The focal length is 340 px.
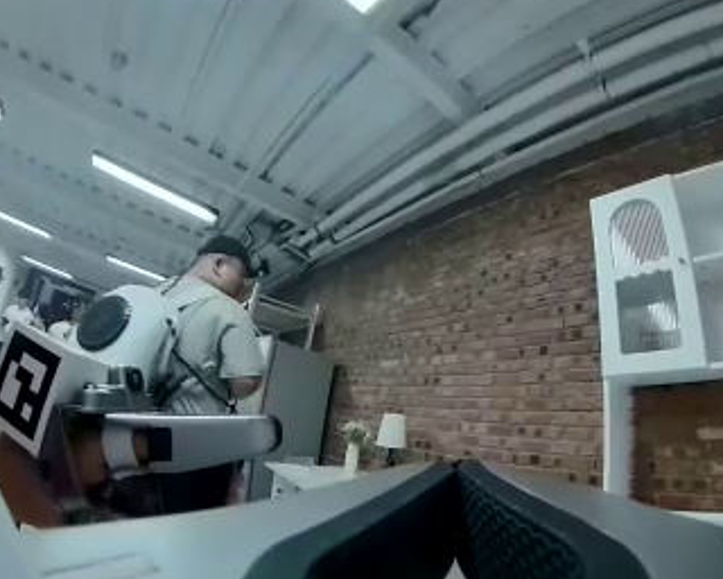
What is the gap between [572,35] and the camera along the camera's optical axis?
1.265 meters

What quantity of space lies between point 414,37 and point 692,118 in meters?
1.452

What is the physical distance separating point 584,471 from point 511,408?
0.426 m

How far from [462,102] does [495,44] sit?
0.369 m

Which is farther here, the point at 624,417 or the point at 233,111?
the point at 233,111

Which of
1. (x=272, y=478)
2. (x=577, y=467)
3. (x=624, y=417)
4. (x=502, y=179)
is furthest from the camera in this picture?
(x=272, y=478)

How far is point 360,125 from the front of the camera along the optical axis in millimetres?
2279

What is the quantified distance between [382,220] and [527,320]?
1.434m

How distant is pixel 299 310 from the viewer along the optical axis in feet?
10.583

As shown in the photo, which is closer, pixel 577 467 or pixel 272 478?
pixel 577 467

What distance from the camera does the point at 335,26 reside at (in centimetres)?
163.3

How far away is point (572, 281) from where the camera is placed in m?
1.306

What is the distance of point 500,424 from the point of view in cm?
138.2

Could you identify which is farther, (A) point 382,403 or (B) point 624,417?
(A) point 382,403

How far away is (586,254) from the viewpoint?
1.287 meters

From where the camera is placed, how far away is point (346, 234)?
2.865 metres

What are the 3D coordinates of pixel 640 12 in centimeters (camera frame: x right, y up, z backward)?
(119.0, 135.7, -99.5)

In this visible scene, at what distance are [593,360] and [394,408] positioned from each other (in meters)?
1.237

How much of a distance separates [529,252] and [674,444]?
109.6 cm

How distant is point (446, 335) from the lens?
1861 mm

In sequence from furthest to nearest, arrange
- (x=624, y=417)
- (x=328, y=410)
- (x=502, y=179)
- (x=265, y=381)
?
(x=328, y=410)
(x=265, y=381)
(x=502, y=179)
(x=624, y=417)

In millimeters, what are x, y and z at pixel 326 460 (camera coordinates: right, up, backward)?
(-308, -1270, -2480)

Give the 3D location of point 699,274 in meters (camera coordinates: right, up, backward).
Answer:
(1.016, 0.056, -0.719)
